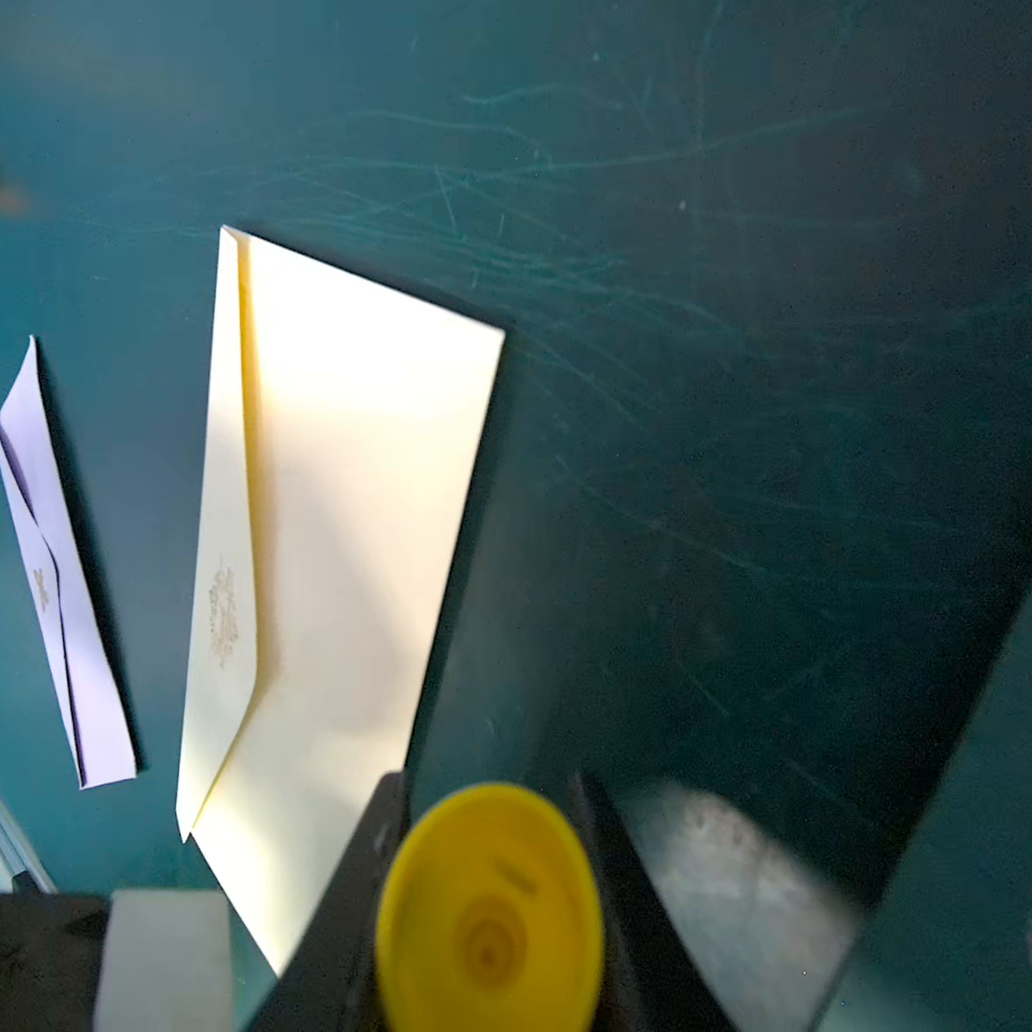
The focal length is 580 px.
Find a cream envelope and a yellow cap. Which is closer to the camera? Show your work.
Cream envelope: at (352, 374), depth ≈ 14.3 cm
Yellow cap: at (500, 948), depth ≈ 6.8 cm
Comparison: 6.8 < 14.3
Closer to the camera: yellow cap
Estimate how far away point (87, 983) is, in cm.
9.2
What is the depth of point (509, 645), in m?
0.121
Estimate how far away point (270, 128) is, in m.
0.155
